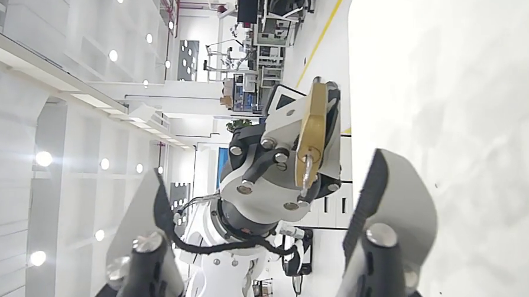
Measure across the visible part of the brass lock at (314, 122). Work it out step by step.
Actual size ≈ 5.5 cm
Edge pixels: (304, 188), (321, 82)
Apparent size = √((321 - 304)² + (188 - 82)²) = 107 px
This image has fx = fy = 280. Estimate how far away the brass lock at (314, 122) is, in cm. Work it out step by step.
Depth = focal length × actual size / apparent size = 280 × 5.5 / 107 = 14.4 cm
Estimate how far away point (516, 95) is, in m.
0.182
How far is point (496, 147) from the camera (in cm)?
19.9
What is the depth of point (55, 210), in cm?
351.3
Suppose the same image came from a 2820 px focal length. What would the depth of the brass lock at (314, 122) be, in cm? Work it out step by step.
Depth = focal length × actual size / apparent size = 2820 × 5.5 / 107 = 145.0 cm
